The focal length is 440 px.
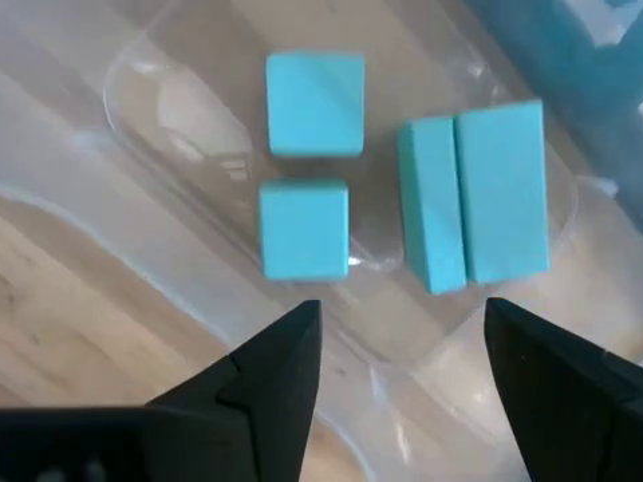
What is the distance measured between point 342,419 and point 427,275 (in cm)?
10.2

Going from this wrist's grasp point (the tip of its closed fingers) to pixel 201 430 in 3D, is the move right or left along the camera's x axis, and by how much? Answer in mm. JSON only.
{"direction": "left", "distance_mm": 35}

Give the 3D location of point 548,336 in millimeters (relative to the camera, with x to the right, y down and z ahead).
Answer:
(43, 18, 77)

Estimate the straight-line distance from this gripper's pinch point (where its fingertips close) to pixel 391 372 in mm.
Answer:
113

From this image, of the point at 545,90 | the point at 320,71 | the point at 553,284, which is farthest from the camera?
the point at 553,284

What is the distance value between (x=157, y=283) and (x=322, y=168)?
3.37 inches

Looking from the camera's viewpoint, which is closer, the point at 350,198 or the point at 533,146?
the point at 533,146

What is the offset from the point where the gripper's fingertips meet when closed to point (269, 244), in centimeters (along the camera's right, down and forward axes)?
(-3.9, -1.8, 4.0)

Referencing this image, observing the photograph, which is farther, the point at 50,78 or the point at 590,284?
the point at 590,284

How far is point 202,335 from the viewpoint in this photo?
0.652 ft

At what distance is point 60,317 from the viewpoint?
0.193 meters

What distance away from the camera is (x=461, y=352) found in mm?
210

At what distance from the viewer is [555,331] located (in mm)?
80

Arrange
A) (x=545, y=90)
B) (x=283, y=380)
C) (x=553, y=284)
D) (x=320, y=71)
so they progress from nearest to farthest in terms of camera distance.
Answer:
(x=283, y=380) < (x=320, y=71) < (x=545, y=90) < (x=553, y=284)

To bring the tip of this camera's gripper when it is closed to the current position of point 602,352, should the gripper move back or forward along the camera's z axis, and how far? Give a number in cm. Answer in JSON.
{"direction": "back", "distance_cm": 3.8}

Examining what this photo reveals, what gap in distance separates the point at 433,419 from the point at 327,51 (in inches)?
7.14

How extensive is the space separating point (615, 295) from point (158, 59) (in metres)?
0.227

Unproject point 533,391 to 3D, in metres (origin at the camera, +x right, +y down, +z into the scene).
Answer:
(0.039, 0.028, 0.076)

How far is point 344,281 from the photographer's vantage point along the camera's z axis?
197 mm

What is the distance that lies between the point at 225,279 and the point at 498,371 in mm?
130

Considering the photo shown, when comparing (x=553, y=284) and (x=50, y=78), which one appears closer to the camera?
(x=50, y=78)

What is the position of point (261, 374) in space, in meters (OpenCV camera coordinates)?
(-0.009, 0.021, 0.069)

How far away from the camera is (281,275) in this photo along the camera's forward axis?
150mm

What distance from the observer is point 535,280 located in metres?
0.195

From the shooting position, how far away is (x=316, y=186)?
0.148 m

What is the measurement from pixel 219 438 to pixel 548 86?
0.176 m

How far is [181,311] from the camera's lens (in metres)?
0.195
